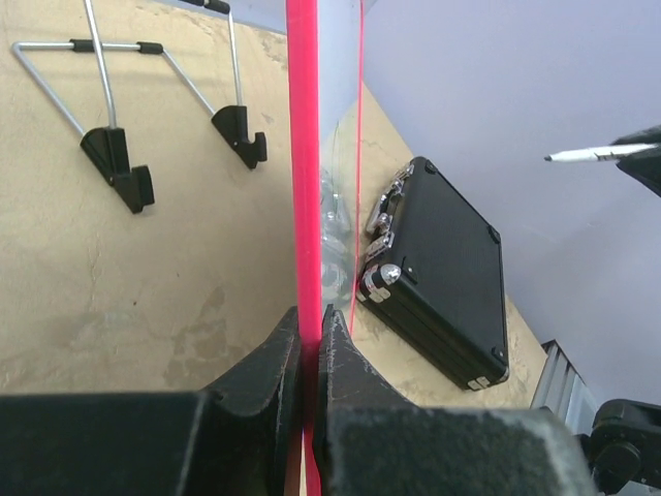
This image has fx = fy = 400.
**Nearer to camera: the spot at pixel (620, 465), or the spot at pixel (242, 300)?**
Looking at the spot at pixel (620, 465) and the spot at pixel (242, 300), what sits nearer the lens is the spot at pixel (242, 300).

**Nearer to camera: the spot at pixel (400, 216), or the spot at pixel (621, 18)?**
Looking at the spot at pixel (400, 216) and the spot at pixel (621, 18), what sits nearer the lens is the spot at pixel (400, 216).

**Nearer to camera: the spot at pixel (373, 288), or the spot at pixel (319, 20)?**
Looking at the spot at pixel (373, 288) and the spot at pixel (319, 20), what sits nearer the lens is the spot at pixel (319, 20).

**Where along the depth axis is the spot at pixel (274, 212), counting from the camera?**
The distance from the camera to the spot at pixel (274, 212) comes out to 17.1 in.

